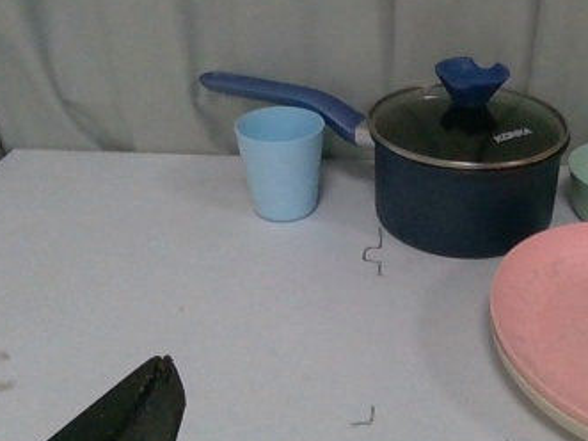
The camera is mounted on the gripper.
> How distant is pixel x=118, y=271 from pixel x=6, y=406 in inches?
5.8 inches
> Give me the range from the camera to pixel x=118, y=271. Use inches.
23.1 inches
> Find how much deeper pixel x=283, y=57 is than pixel x=6, y=406 in this image. Use inches.
7.7 inches
> distance camera pixel x=276, y=148
Use inches.
23.1 inches
> Pixel x=96, y=278 — depth in inches?
22.9 inches
> From the camera, how far is pixel x=349, y=347 in inches?
19.2 inches
> Please estimate how far pixel x=349, y=347 lies from pixel x=96, y=278. Use inches.
8.6 inches
> What's the z-distance of pixel x=313, y=136 from the camera in inches?
23.4 inches
